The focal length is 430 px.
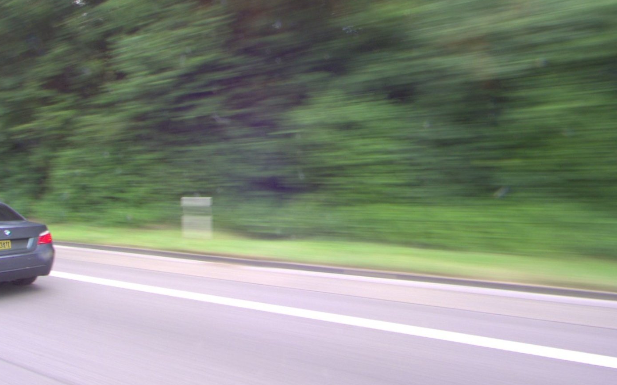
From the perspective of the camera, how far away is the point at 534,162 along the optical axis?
391 inches

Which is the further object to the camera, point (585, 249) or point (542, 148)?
point (542, 148)

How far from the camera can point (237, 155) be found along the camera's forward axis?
14.0m

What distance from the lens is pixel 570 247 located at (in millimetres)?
8972

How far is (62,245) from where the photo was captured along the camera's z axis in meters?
5.67

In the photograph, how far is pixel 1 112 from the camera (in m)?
16.4

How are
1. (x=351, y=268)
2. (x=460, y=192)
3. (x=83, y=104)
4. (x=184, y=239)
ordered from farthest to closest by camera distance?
(x=83, y=104), (x=184, y=239), (x=460, y=192), (x=351, y=268)

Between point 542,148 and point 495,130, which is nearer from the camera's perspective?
point 542,148

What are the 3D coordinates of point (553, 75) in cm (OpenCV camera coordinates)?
(509, -236, 968)

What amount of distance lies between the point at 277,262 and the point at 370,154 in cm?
406

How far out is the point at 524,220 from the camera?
384 inches

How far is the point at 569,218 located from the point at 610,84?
107 inches

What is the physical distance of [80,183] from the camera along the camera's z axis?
53.1 feet

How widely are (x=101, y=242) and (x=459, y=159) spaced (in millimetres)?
9660

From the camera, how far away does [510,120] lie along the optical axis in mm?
10223

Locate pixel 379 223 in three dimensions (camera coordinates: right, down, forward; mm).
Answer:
(1703, 731, 10898)

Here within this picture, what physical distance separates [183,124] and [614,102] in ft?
37.2

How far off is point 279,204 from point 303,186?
113cm

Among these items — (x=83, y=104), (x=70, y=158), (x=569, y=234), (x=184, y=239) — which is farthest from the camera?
(x=83, y=104)

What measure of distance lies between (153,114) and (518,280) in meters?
13.4

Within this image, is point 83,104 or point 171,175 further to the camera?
point 83,104

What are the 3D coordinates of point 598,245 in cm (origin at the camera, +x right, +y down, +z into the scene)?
(539, 95, 876)

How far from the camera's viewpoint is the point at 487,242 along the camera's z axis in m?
9.65
